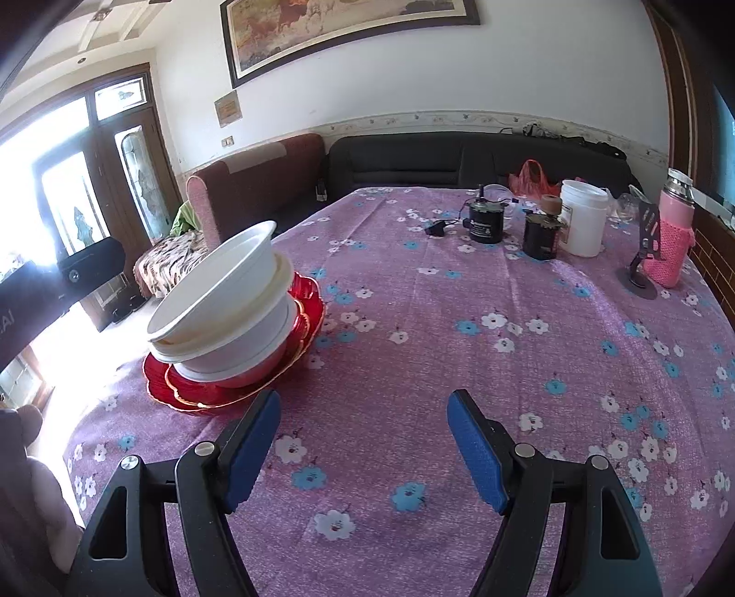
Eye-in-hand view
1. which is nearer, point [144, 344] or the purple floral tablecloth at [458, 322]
the purple floral tablecloth at [458, 322]
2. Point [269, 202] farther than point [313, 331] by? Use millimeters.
around 1182 millimeters
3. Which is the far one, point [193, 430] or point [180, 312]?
point [180, 312]
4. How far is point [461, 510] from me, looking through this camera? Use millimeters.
around 142 millimeters
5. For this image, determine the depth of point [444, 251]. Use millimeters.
around 396 millimeters
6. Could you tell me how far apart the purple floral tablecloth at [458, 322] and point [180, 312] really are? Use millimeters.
around 286 millimeters
